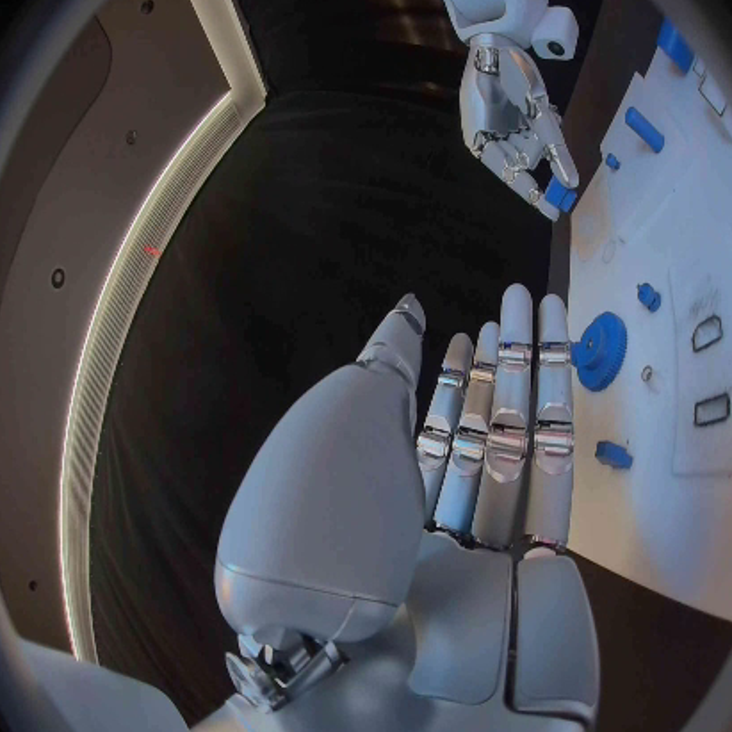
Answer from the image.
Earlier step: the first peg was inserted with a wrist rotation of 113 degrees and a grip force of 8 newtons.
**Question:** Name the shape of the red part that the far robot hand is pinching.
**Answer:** The part is blue, not red; it's blocky.

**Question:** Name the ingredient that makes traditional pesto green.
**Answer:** Fresh basil

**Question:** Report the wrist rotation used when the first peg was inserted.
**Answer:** The wrist rotation was 113 degrees.

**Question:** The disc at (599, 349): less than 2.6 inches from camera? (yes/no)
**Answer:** no

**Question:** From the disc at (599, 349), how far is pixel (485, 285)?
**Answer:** 20 inches

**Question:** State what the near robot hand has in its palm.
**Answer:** The near hand's palm is open and holds nothing.

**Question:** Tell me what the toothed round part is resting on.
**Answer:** The toothed round part is on the white work surface.

